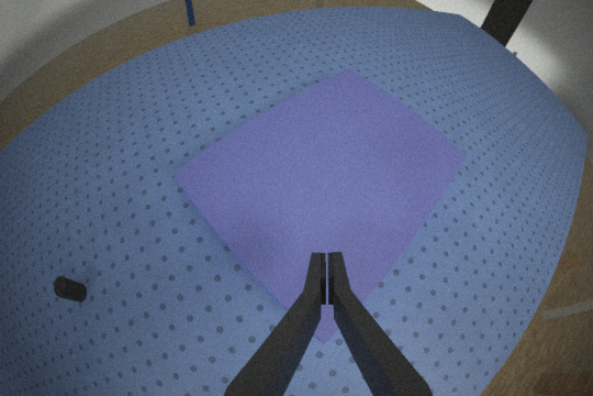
offset from gripper axis to the box near (323, 186): left by 0.2 cm, up by 1.2 cm
the box near (323, 186) forward offset from the fingertips along the approach axis: 9.0 cm
tool-frame move to the cap near (69, 289): left by 21.9 cm, down by 4.6 cm, back by 1.3 cm
gripper-frame in-plane fingertip move to the point at (350, 175): right by 2.1 cm, up by 1.8 cm
